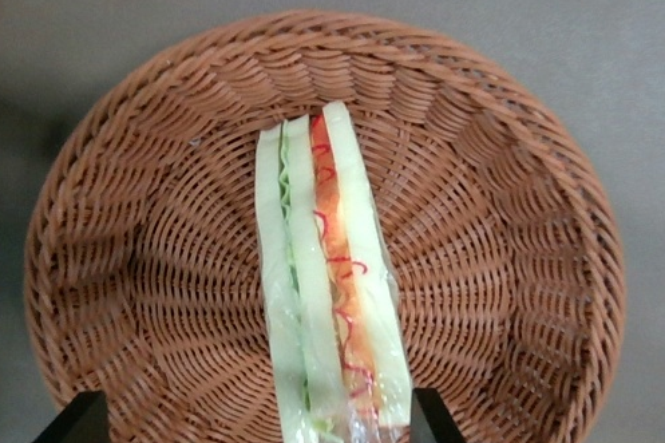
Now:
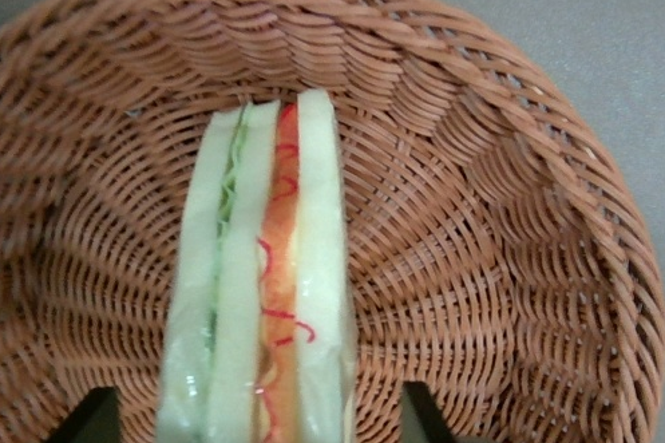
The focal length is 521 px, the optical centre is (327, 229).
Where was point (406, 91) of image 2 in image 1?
[399, 93]
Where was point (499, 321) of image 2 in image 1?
[499, 258]
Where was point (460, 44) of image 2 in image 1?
[434, 54]
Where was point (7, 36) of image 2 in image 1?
[113, 99]
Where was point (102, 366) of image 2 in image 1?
[193, 347]
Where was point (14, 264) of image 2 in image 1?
[116, 274]
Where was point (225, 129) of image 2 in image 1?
[271, 141]
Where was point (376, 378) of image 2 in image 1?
[411, 317]
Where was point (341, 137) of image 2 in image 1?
[357, 134]
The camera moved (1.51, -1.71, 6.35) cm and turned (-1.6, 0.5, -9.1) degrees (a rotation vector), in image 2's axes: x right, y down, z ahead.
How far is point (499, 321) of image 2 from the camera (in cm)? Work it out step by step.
Same point in image 1: (499, 258)
Lens distortion: small
With the camera's turn undone = (499, 258) rotated by (1.6, -0.5, 9.1) degrees = (488, 270)
Disparity in y = 270 − 321 = -51 px
Pixels from centre = 270 − 229 = 41 px
Depth = (focal length × move down − pixels from centre × move ahead) ÷ disparity = (521 × (-1.71) − 41 × 6.35) ÷ (-51) = (-890.91 − 260.35) ÷ (-51) = -1151.26 ÷ (-51) = 22.6 cm
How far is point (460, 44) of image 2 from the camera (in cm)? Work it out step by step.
Same point in image 1: (434, 54)
Lens distortion: small
With the camera's turn undone = (434, 54) rotated by (1.6, -0.5, 9.1) degrees = (458, 57)
Disparity in y = 57 − 44 = 13 px
Pixels from centre = 57 − 229 = -172 px
Depth = (focal length × move down − pixels from centre × move ahead) ÷ disparity = (521 × (-1.71) − (-172) × 6.35) ÷ 13 = (-890.91 − (-1092.2)) ÷ 13 = 201.29 ÷ 13 = 15.5 cm
